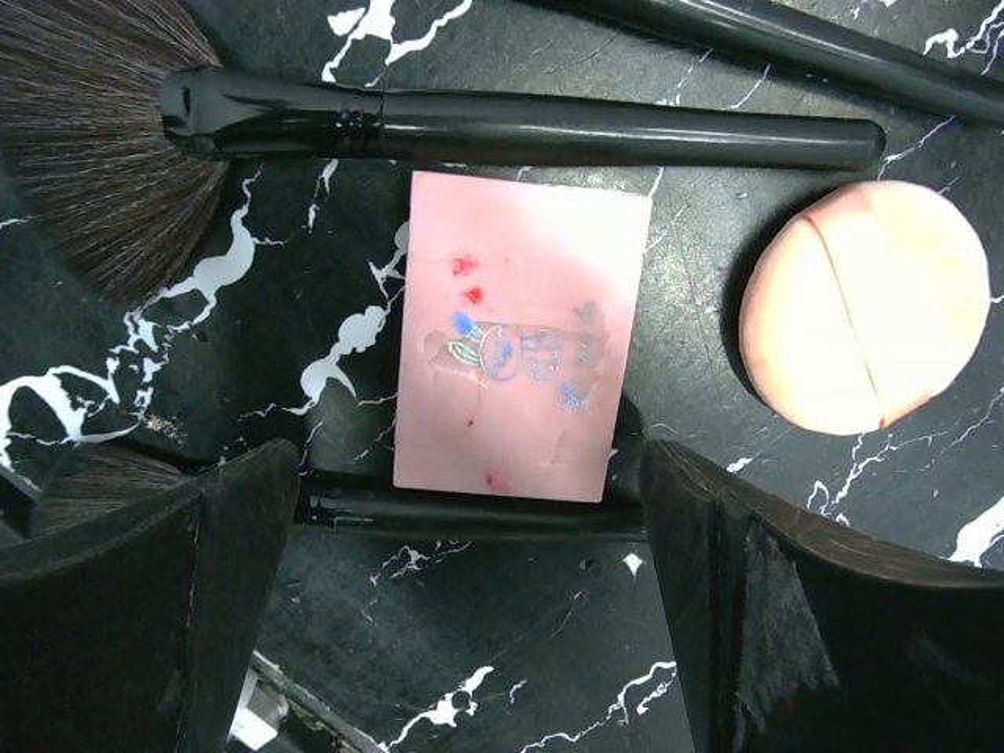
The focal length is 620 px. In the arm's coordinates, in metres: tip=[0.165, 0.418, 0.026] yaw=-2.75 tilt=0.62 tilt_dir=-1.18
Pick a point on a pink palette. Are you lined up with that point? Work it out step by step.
Pink palette: at (521, 286)
Where the gripper would land, going straight down: (469, 451)
Gap right in the picture ≈ 0.012 m
Gap up in the picture ≈ 0.039 m
Picture right, in the arm's axes = (cos(yaw), sin(yaw)) = (cos(-2.75), sin(-2.75)) = (-0.924, -0.382)
Picture up, in the arm's axes = (-sin(yaw), cos(yaw)) = (0.382, -0.924)
Move = gap right * picture right + gap up * picture up = 0.012 * (-0.924, -0.382) + 0.039 * (0.382, -0.924) = (0.004, -0.041) m
Target = tip + move = (0.165, 0.418) + (0.004, -0.041) = (0.169, 0.377) m
Length of the move = sqrt(0.004^2 + (-0.041)^2) = 0.041 m
Lined up (within 0.02 m)? 0.041 >= 0.02, so no
